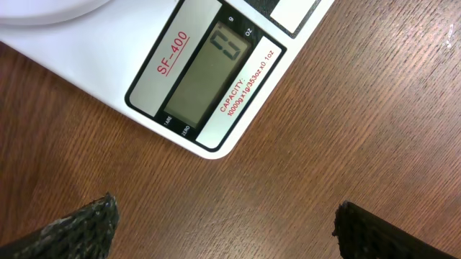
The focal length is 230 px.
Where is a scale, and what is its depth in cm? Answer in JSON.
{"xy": [181, 61], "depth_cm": 11.5}
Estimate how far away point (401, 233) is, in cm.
6.8
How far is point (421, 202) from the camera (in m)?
0.161
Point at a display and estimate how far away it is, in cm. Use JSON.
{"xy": [221, 54], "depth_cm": 11.6}
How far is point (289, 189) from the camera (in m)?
0.155
